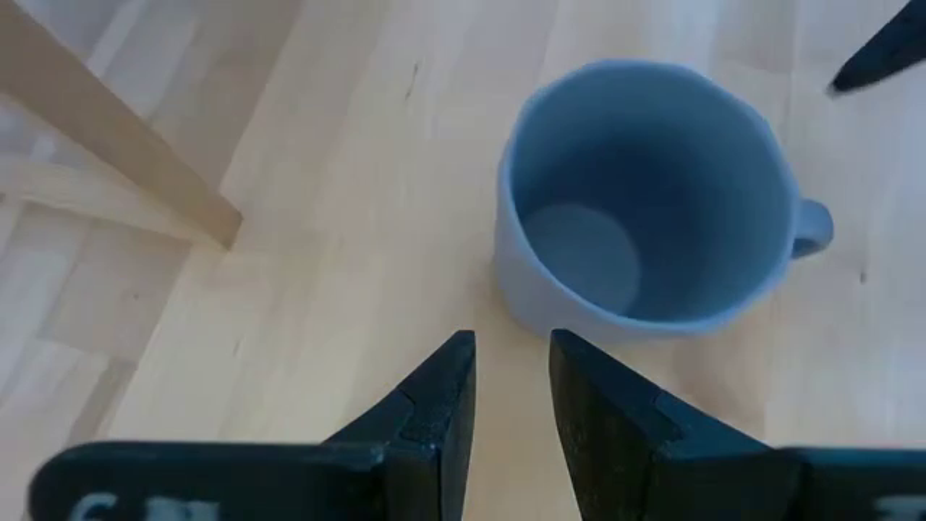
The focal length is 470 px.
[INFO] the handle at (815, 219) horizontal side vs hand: right
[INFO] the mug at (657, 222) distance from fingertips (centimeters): 13
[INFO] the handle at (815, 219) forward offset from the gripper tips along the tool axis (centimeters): 6
